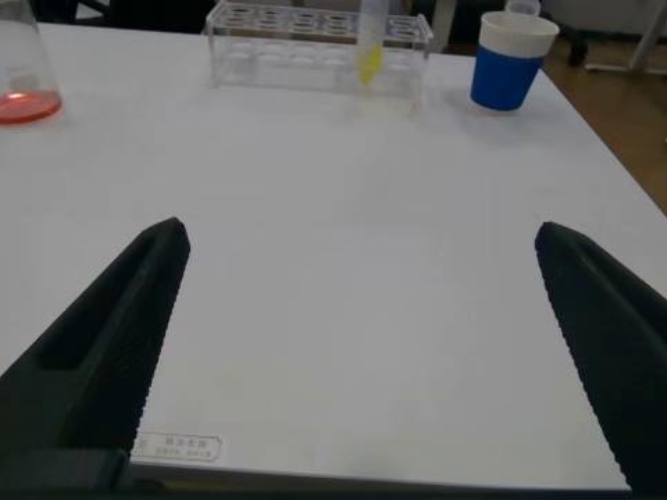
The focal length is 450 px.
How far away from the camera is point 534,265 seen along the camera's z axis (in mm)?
331

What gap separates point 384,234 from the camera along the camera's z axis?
13.59 inches

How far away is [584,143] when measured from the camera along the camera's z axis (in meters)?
0.474

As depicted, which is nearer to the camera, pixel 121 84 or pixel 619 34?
pixel 121 84

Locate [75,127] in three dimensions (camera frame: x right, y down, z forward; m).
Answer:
(-0.247, -0.118, 0.429)

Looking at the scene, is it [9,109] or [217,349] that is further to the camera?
[9,109]

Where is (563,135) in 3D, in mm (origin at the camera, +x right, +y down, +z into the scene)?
(247, -123, 484)

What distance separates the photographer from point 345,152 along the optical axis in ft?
1.409

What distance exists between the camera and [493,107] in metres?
0.510

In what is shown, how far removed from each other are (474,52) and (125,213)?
9.941 ft

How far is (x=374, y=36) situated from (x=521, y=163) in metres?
0.207

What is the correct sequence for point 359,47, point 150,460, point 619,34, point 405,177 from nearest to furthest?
point 150,460, point 405,177, point 359,47, point 619,34

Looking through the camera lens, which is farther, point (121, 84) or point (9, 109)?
point (121, 84)

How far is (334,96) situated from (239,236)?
25.8cm

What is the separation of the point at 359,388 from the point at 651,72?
334.5 cm

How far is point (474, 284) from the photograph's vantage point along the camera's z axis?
0.313 m

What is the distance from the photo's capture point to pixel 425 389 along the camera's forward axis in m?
0.250

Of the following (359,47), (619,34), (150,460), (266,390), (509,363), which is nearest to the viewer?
(150,460)

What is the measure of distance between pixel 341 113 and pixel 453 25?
288.0 centimetres

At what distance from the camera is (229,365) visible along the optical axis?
251 millimetres

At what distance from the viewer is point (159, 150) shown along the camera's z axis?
0.409 meters

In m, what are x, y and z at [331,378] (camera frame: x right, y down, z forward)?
(-0.001, 0.072, 0.250)

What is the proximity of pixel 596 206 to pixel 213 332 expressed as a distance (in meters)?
0.338
